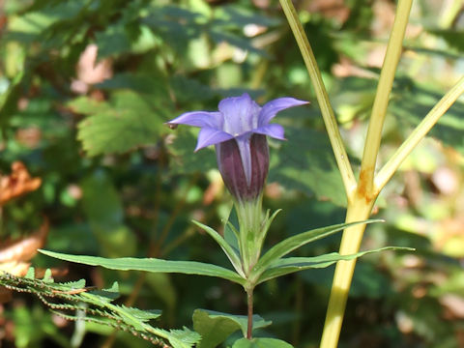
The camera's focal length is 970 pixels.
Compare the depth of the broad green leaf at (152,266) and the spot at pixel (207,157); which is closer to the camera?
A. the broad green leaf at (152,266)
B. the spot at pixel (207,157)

A.

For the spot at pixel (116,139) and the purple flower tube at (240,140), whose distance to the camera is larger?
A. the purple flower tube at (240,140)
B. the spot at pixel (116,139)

B.

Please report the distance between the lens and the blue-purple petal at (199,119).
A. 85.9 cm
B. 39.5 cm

B.

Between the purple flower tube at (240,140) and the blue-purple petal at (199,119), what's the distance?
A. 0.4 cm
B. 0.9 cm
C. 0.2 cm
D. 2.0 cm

D.

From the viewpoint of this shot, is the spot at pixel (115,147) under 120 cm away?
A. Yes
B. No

A.

